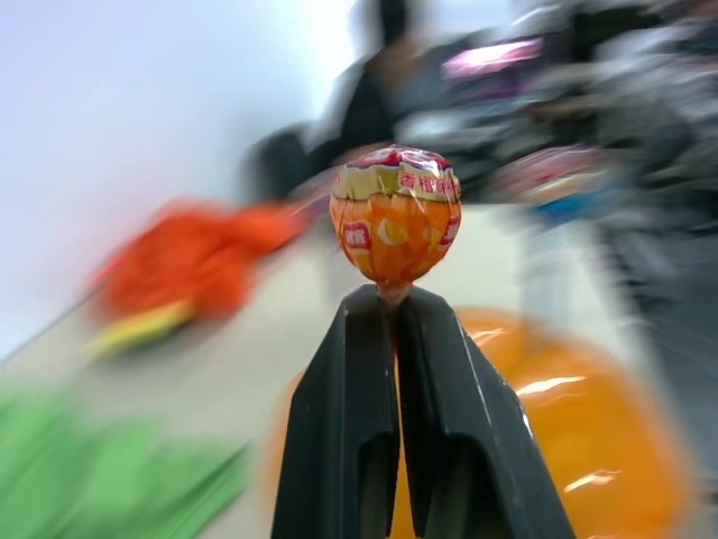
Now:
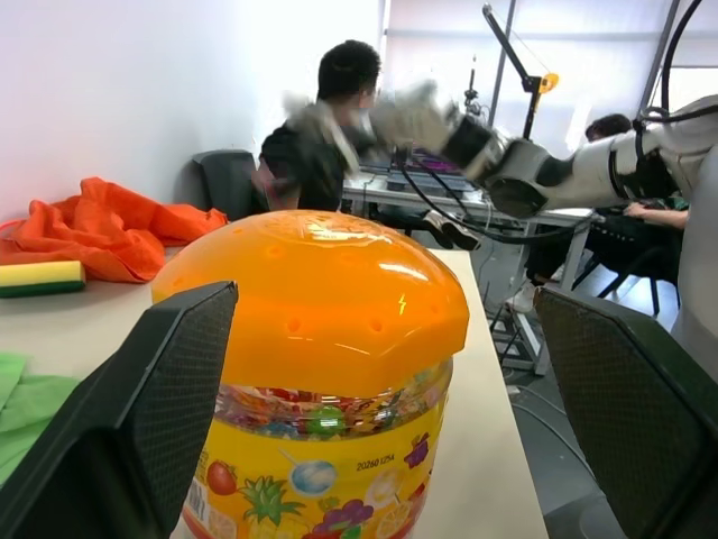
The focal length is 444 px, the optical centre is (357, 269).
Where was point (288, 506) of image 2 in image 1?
out of view
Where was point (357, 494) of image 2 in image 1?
out of view
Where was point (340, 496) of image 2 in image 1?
out of view
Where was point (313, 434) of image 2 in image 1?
out of view
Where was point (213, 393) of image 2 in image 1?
on the gripper
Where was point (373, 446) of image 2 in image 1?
out of view
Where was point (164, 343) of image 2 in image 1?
on the gripper
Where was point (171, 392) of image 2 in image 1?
on the gripper
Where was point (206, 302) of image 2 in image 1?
on the gripper
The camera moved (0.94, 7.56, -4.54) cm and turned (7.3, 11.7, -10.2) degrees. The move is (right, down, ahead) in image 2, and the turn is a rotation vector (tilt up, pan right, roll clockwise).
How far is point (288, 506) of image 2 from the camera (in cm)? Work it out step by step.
In image 1: out of view, so can't triangulate
Estimated depth ≈ 17.7 cm
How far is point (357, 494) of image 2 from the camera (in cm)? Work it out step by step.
In image 1: out of view, so can't triangulate
Estimated depth ≈ 18.1 cm
